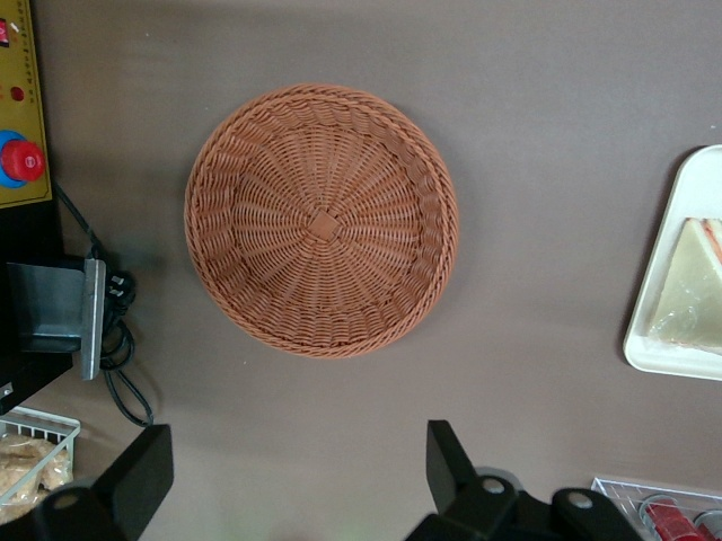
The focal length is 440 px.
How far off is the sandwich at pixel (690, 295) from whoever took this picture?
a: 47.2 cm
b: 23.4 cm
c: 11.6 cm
a: 47.2 cm
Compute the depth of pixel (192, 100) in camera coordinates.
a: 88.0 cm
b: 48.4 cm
b: 48.4 cm
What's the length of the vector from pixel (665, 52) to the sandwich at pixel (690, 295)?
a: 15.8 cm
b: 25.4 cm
b: 25.4 cm
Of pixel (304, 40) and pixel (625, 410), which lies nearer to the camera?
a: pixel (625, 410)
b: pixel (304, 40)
b: pixel (304, 40)
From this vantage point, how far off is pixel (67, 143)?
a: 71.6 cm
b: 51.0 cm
b: 51.0 cm
